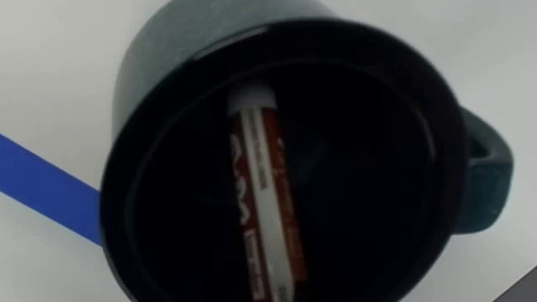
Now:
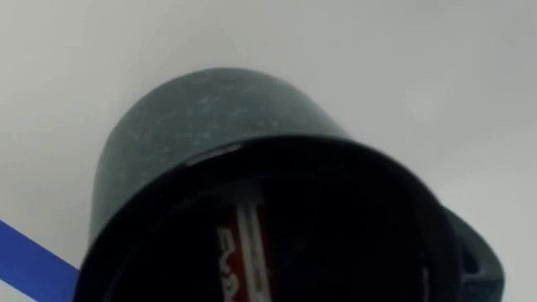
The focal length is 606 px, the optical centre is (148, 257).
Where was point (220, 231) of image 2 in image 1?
[231, 138]
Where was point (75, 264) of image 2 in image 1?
[97, 185]
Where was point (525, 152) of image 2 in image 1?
[527, 58]
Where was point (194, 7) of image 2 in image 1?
out of view
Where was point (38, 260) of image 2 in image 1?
[60, 187]
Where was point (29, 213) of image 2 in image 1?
[50, 141]
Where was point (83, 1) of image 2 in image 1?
out of view
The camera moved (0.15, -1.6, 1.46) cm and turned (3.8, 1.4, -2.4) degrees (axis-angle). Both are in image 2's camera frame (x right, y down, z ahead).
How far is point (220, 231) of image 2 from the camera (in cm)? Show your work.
Same point in image 1: (231, 138)
Lens distortion: small
Without the rotation = (231, 138) rotated by (-3.8, -1.4, 2.4) degrees = (219, 183)
Shift in y = 183 − 231 = -48 px
Pixels from centre = 183 − 257 = -74 px
Depth = (focal length × move down − pixels from centre × move ahead) ÷ shift = (606 × (-1.6) − (-74) × 1.46) ÷ (-48) = (-969.6 − (-108.04)) ÷ (-48) = -861.56 ÷ (-48) = 17.9 cm
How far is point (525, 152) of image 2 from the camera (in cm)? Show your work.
Same point in image 1: (527, 58)
Lens distortion: small
Without the rotation = (527, 58) rotated by (-3.8, -1.4, 2.4) degrees = (507, 119)
Shift in y = 119 − 152 = -33 px
Pixels from centre = 119 − 257 = -138 px
Depth = (focal length × move down − pixels from centre × move ahead) ÷ shift = (606 × (-1.6) − (-138) × 1.46) ÷ (-33) = (-969.6 − (-201.48)) ÷ (-33) = -768.12 ÷ (-33) = 23.3 cm
